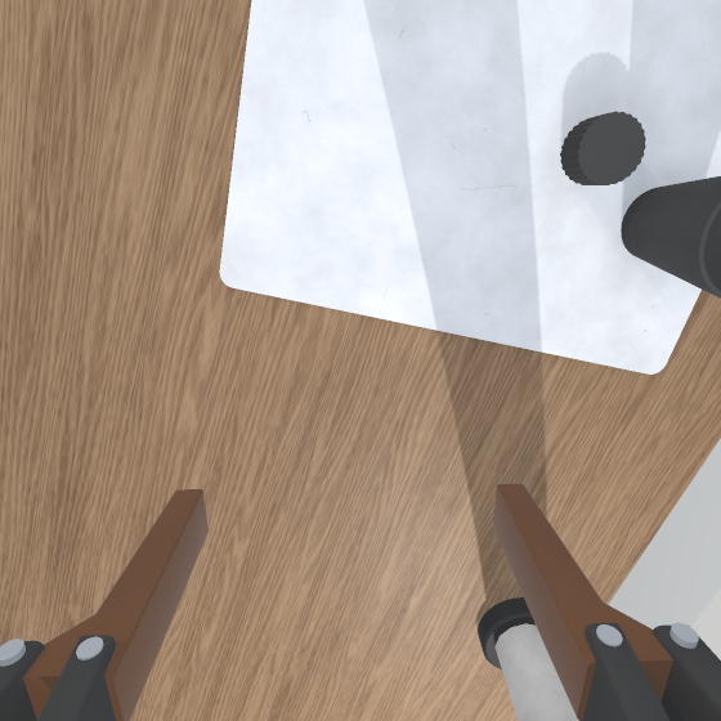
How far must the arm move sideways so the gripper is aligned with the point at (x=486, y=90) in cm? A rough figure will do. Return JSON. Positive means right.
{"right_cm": 10}
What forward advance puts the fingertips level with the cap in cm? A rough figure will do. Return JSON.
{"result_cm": 24}
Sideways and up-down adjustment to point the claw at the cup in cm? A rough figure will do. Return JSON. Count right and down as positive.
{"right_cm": 21, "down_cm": -7}
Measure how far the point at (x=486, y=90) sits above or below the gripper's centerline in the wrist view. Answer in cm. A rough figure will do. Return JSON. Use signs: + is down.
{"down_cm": -16}
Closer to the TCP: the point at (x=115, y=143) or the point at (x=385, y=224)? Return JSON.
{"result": "point at (x=385, y=224)"}
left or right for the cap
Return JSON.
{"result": "right"}
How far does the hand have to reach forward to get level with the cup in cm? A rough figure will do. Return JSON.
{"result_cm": 18}
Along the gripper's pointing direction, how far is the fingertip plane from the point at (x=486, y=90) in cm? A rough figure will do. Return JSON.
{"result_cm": 27}
